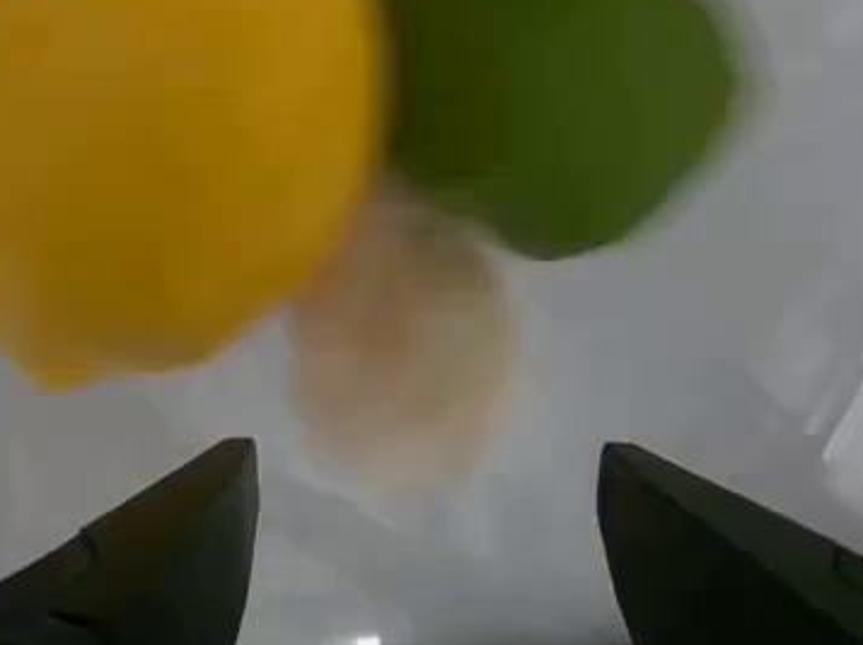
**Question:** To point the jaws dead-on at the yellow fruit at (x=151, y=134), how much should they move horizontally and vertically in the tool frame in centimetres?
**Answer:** Left 3 cm, up 5 cm

